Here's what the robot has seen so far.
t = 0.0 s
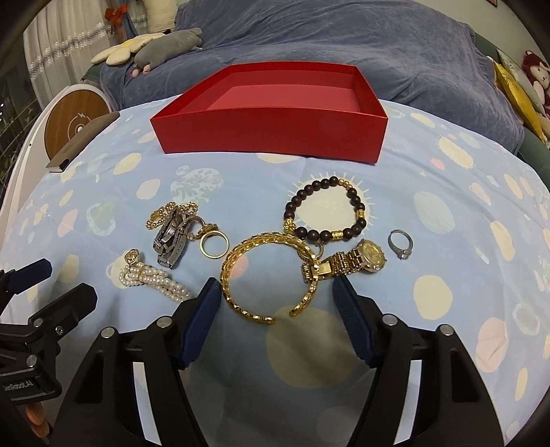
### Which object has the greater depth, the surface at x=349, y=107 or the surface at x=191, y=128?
The surface at x=349, y=107 is further.

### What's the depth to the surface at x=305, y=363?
Depth: 94 mm.

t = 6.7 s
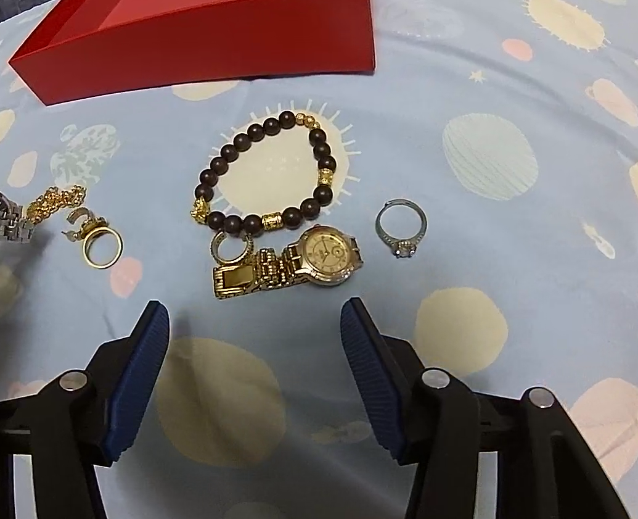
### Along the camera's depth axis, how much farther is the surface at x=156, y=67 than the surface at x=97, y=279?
Something like 29 mm.

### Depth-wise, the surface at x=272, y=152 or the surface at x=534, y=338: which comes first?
The nearer one is the surface at x=534, y=338.

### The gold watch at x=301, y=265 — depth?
I'd say 134 mm.

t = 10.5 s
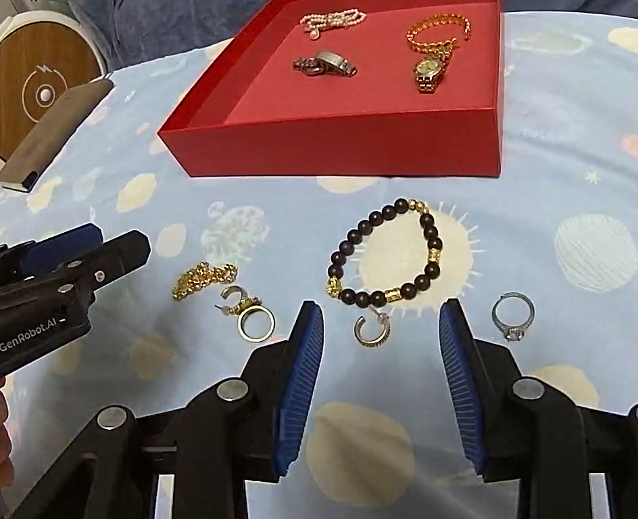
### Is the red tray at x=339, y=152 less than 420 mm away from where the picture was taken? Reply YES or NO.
YES.

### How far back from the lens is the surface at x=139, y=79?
Estimated at 510 mm.

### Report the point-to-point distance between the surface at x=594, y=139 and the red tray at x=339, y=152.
Looks like 161 mm.

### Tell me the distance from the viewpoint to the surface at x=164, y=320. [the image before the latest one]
116 mm or so.

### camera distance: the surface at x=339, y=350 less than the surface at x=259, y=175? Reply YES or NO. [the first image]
YES.

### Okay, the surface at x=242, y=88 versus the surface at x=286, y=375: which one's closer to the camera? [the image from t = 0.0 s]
I'd say the surface at x=286, y=375.

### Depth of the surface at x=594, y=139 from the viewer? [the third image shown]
208 mm, roughly.

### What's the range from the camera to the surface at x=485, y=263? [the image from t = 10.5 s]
Depth: 199 mm.

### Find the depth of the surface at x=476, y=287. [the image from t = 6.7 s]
134 mm from the camera.

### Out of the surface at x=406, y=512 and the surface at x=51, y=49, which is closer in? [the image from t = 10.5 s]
The nearer one is the surface at x=406, y=512.

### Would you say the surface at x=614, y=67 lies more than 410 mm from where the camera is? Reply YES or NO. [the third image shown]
NO.

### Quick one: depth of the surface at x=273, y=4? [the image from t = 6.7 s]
I'd say 141 mm.

